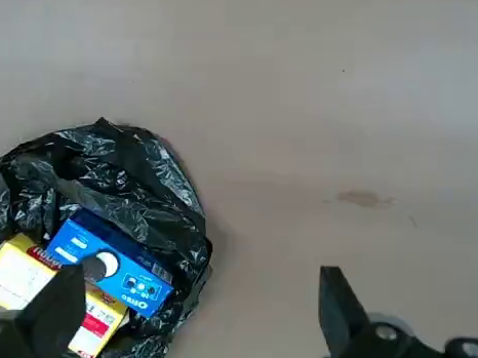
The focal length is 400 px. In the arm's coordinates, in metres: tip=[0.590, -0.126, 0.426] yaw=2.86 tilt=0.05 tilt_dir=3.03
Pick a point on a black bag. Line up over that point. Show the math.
Black bag: pixel (108, 168)
Where the gripper would land: (210, 143)
Offset right in the image ≈ -0.126 m
Offset up in the image ≈ -0.021 m
Image right, in the arm's axes = (cos(yaw), sin(yaw)) = (cos(2.86), sin(2.86)) = (-0.961, 0.278)
Image up, in the arm's axes = (-sin(yaw), cos(yaw)) = (-0.278, -0.961)
Move = offset right * image right + offset up * image up = -0.126 * (-0.961, 0.278) + (-0.021) * (-0.278, -0.961) = (0.127, -0.015) m
New position = tip + move = (0.590, -0.126) + (0.127, -0.015) = (0.717, -0.141) m
Length of the move = sqrt(0.127^2 + (-0.015)^2) = 0.128 m
Lined up before moving (within 0.02 m)? 0.128 >= 0.02, so no
